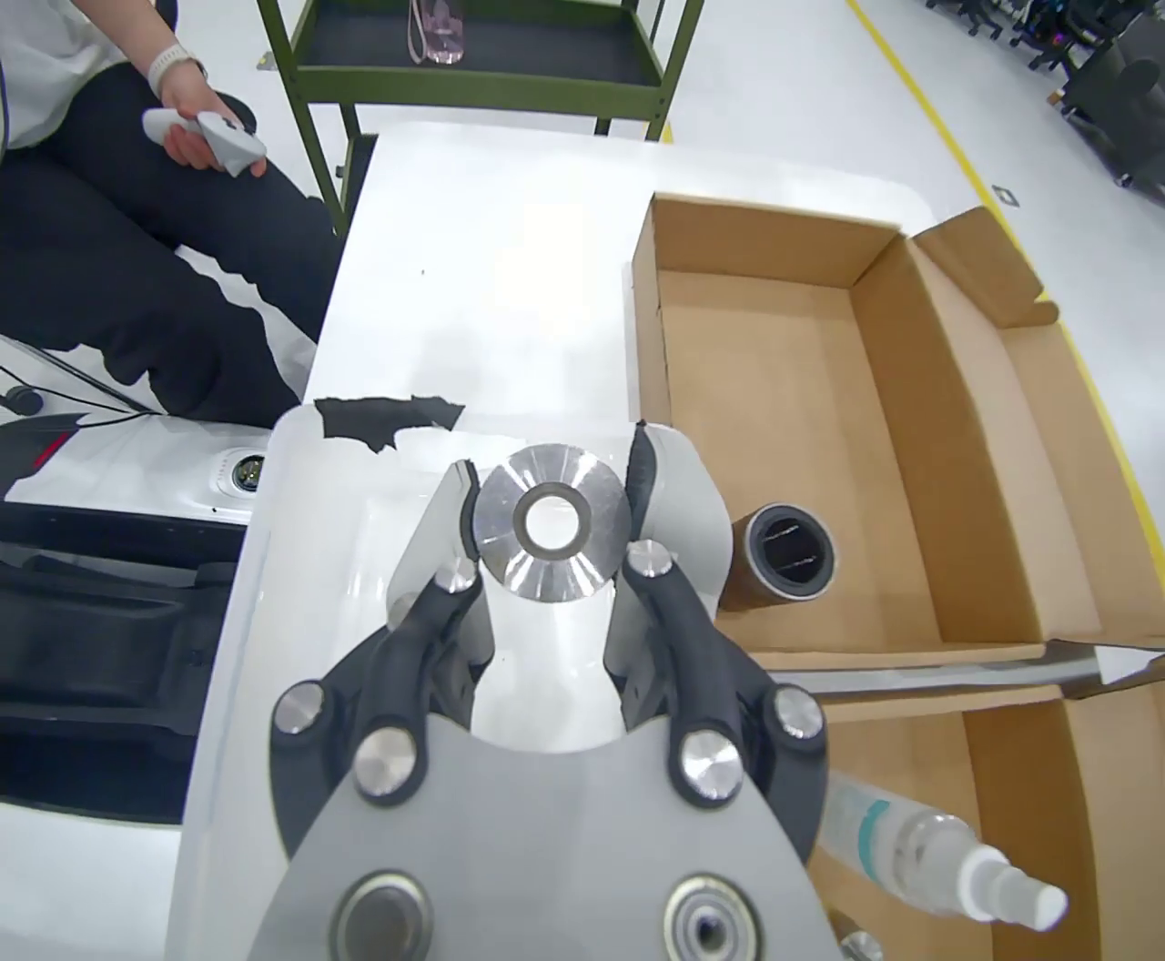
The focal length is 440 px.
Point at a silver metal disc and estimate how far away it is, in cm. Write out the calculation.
Location: (584, 549)
Edge pixels: (552, 444), (552, 601)
Size in the image = 601 - 444 = 157 px
Actual size ≈ 4.0 cm
Distance from the camera = focal length × actual size / size in the image = 440 × 4.0 / 157 = 11.2 cm
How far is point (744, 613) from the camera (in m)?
0.269
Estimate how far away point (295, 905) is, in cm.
4.3
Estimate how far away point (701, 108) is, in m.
1.492
